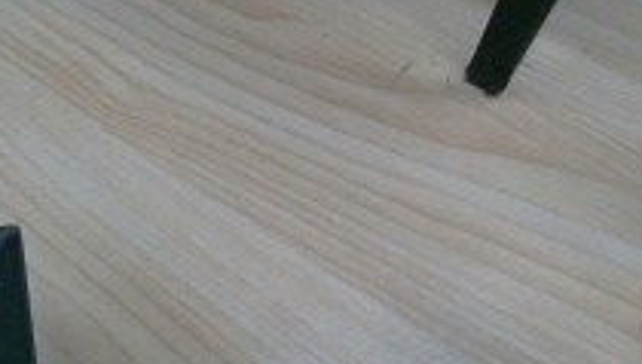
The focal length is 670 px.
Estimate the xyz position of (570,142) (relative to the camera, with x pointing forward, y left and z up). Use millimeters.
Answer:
(249, -90, 14)

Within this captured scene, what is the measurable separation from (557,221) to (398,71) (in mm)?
81

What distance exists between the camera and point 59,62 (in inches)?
8.40

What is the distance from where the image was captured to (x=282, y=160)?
0.674 feet

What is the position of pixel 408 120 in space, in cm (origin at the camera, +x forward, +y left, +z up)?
(23.5, -3.0, 2.1)

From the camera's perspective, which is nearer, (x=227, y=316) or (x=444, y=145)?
(x=227, y=316)

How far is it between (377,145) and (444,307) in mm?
64

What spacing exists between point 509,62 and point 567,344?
4.32 inches

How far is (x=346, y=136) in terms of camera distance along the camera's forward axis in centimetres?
22.1

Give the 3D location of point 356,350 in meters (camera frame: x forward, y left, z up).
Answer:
(0.163, -0.008, -0.041)

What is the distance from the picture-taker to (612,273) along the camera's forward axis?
0.205m

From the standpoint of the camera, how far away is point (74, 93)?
0.205 metres

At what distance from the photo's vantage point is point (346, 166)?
0.211 m

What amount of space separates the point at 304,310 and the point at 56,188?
75mm

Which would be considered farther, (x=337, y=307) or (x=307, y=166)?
(x=307, y=166)

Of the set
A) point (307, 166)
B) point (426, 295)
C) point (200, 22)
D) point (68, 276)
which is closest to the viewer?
point (68, 276)

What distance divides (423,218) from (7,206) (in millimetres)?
117

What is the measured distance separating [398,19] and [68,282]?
0.183m

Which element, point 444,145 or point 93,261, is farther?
point 444,145

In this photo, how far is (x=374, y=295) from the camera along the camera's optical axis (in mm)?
177

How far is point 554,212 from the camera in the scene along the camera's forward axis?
21.9 cm

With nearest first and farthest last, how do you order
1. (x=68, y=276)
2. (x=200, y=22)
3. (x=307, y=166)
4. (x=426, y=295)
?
(x=68, y=276) < (x=426, y=295) < (x=307, y=166) < (x=200, y=22)

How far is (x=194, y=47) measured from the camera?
0.237 m
